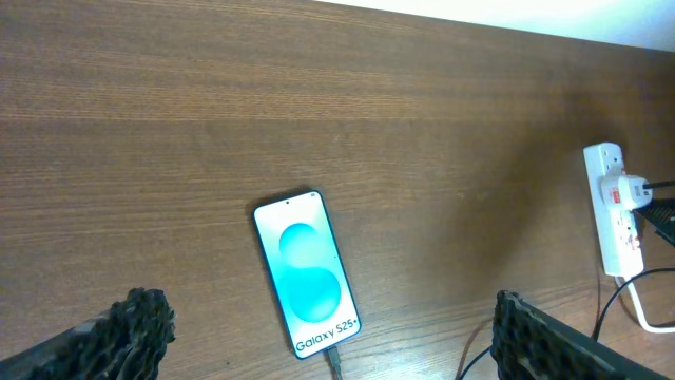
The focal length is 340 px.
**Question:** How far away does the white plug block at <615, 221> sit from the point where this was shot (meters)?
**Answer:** About 0.520 m

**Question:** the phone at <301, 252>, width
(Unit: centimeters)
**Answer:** About 7.3 cm

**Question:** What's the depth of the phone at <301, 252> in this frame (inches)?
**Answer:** About 13.8 in

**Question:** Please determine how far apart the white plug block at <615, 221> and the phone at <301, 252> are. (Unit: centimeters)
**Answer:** About 49.4 cm

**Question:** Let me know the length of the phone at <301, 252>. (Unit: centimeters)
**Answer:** About 15.7 cm

